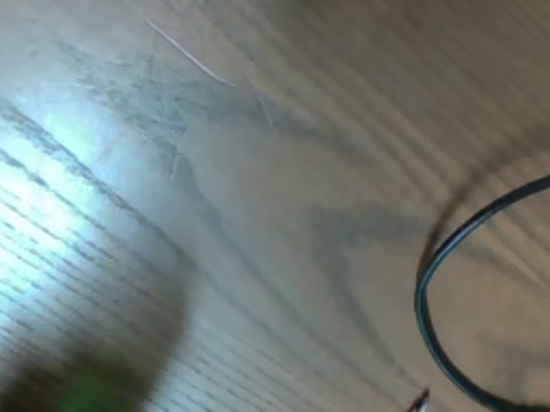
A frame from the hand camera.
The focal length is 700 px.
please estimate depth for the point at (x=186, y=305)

Close to 12.2 inches.

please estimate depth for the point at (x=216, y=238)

Close to 11.8 inches.

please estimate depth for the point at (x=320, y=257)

Close to 12.1 inches.

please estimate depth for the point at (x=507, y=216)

Close to 12.0 inches.

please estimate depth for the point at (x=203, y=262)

Close to 11.9 inches.

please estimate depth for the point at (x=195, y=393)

Close to 12.7 inches.

